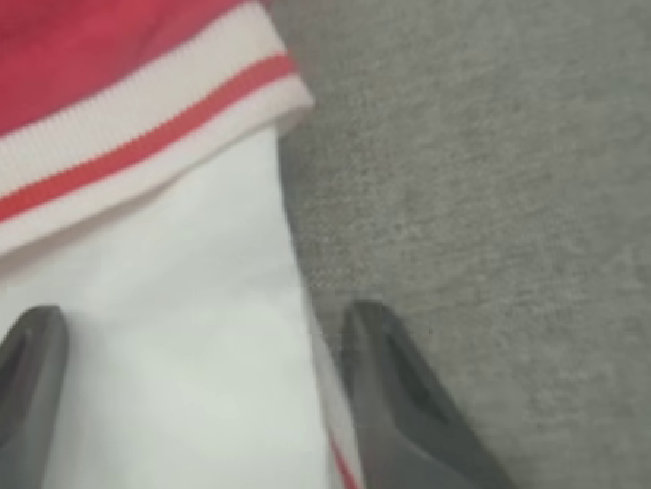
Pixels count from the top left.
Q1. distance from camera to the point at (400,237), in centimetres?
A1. 9.4 cm.

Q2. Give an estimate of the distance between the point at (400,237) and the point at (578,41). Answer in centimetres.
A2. 3.6 cm.

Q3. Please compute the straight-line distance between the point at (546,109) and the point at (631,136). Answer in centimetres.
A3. 1.0 cm.

